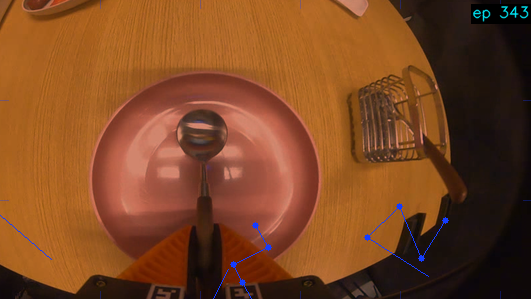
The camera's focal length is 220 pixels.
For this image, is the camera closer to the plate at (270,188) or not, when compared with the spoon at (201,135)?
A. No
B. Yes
A
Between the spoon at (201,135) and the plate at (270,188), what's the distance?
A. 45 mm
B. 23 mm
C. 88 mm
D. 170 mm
C
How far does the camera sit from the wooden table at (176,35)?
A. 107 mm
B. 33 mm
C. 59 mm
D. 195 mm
D
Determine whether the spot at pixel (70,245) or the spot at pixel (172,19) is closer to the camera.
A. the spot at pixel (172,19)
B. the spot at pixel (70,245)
B
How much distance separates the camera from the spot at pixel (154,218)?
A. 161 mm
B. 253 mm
A
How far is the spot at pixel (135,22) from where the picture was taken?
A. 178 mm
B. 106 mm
A
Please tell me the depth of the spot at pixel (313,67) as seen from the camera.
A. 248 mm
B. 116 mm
A
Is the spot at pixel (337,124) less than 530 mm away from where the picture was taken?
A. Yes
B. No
A
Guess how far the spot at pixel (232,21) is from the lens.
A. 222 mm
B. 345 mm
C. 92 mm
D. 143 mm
A
